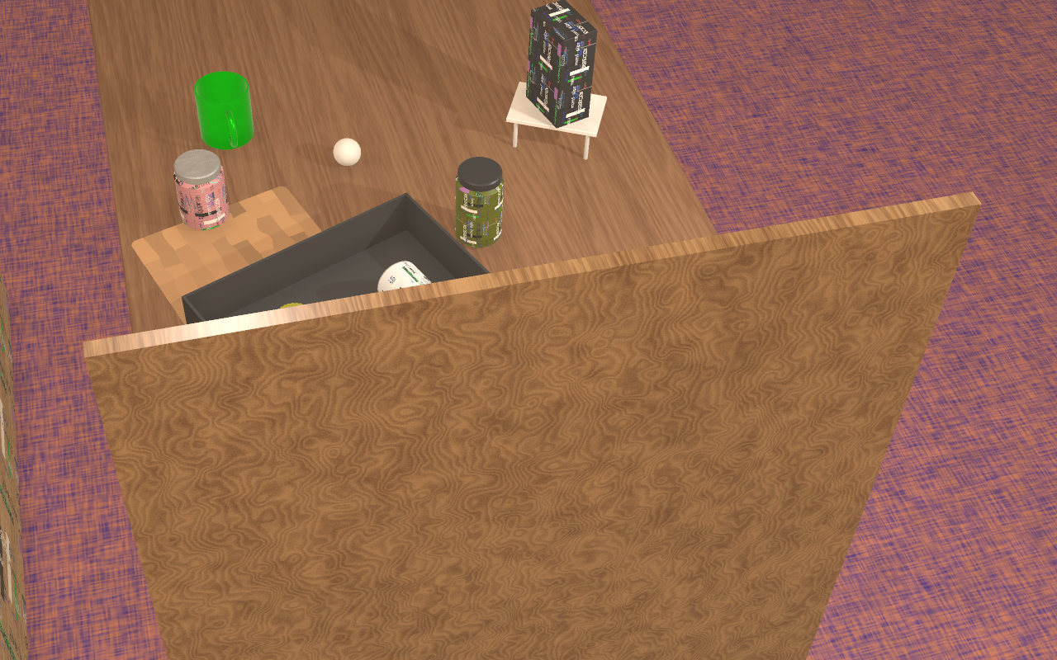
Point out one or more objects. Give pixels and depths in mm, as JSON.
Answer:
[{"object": "jar", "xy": [201, 190], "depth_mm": 2080}]

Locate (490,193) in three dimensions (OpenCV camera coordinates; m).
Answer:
(-0.057, -0.202, 2.069)

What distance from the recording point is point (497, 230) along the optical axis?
2137 millimetres

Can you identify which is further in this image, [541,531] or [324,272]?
[324,272]

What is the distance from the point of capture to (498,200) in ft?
6.856

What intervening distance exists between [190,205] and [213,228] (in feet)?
0.181

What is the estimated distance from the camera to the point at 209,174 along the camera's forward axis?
6.800 feet

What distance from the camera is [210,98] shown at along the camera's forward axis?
7.516 ft

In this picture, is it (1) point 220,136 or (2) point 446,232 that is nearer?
(2) point 446,232

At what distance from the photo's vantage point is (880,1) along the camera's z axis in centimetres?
426.3

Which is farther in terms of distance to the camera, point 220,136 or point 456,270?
point 220,136

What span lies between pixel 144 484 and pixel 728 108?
272.8cm

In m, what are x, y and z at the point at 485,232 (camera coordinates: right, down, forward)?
(-0.066, -0.149, 2.121)

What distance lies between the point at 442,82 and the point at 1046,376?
5.474ft

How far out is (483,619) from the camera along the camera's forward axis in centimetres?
181.4

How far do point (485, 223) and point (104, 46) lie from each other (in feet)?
2.723

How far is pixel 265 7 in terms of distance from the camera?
2.553 meters

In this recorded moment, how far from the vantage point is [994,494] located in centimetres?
300.1
